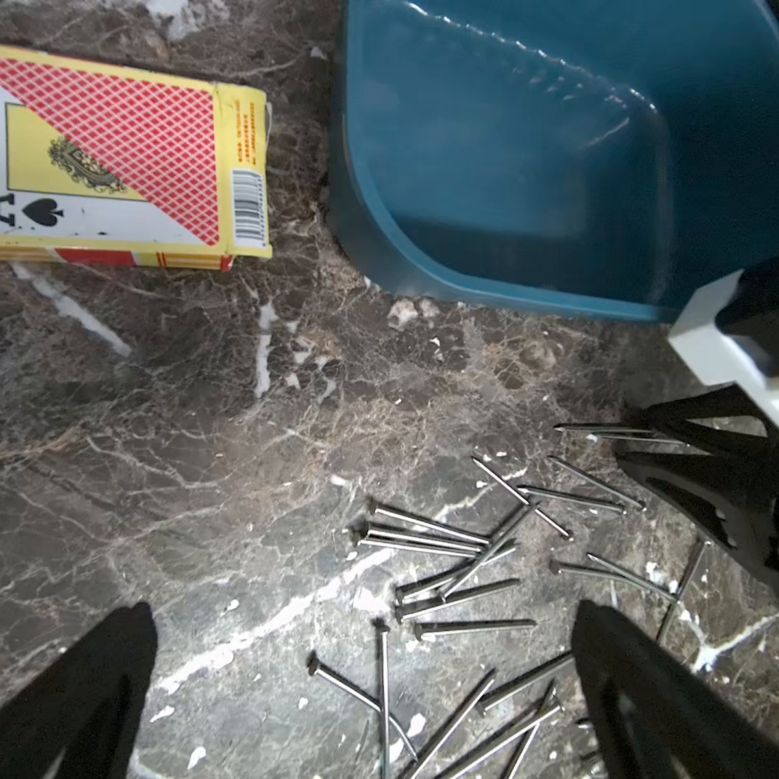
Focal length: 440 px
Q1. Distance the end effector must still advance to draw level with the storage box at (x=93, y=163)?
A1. Close to 11.0 cm.

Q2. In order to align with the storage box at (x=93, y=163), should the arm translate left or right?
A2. Left!

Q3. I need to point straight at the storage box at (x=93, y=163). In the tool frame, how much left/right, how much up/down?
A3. Move the gripper 9.8 cm to the left and 8.2 cm up.

